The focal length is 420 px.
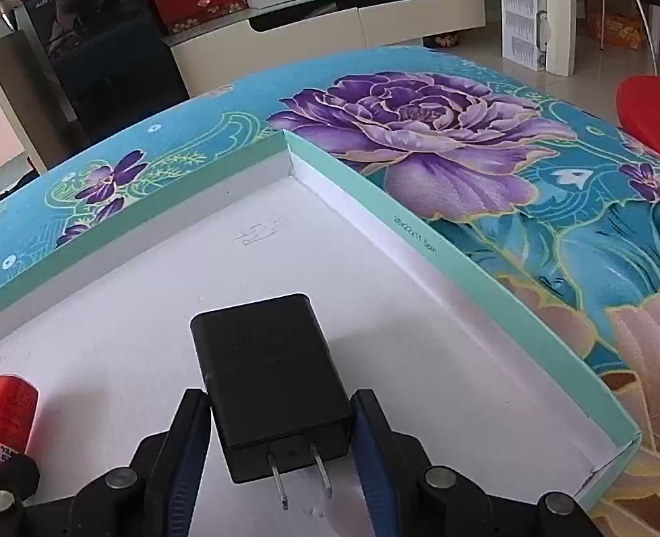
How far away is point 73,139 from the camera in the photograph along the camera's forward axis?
1188mm

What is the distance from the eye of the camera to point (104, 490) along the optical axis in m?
0.064

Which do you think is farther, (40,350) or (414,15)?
(414,15)

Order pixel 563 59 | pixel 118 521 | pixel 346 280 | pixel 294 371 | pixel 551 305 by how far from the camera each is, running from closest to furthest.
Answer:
1. pixel 118 521
2. pixel 294 371
3. pixel 551 305
4. pixel 346 280
5. pixel 563 59

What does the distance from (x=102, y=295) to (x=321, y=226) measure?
12.8 centimetres

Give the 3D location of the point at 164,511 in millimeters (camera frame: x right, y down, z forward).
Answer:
(-31, 47, 65)

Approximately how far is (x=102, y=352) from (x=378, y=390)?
0.438ft

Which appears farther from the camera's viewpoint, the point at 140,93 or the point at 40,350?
the point at 140,93

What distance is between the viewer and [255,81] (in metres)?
0.372

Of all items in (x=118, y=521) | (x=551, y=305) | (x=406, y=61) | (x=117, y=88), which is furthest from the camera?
(x=117, y=88)

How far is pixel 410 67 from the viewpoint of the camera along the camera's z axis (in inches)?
13.94

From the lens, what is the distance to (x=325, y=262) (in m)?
0.195

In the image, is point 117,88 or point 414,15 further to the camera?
point 414,15

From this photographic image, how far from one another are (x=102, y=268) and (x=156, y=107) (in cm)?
111.0

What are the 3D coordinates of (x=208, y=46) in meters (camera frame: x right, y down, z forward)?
(-0.349, -0.689, 1.102)

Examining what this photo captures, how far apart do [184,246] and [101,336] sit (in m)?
0.068

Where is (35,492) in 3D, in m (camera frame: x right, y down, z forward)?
(-0.126, 0.097, 0.126)

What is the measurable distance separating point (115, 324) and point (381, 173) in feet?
0.560

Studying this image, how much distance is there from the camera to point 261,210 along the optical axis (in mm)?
232

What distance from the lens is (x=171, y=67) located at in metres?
1.076

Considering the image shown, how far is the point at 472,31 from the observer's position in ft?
5.451

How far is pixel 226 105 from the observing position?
344mm

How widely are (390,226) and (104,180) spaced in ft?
0.811
